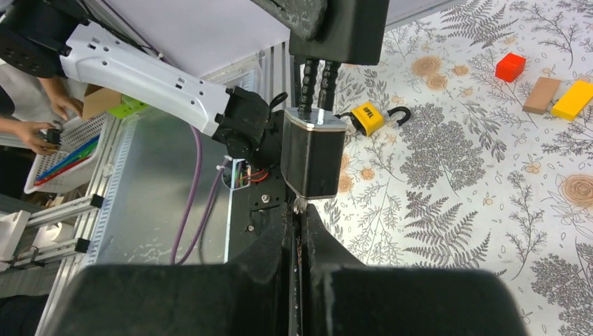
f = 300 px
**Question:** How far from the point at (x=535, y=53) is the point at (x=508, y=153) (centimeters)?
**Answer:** 16.9 cm

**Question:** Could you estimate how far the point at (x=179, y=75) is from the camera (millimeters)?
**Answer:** 407 mm

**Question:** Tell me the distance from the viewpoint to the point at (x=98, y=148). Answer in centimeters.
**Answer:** 84.8 cm

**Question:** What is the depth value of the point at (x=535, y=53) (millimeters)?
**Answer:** 432 mm

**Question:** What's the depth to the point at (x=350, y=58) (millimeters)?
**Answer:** 94 mm

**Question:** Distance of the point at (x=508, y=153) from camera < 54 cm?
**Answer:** yes

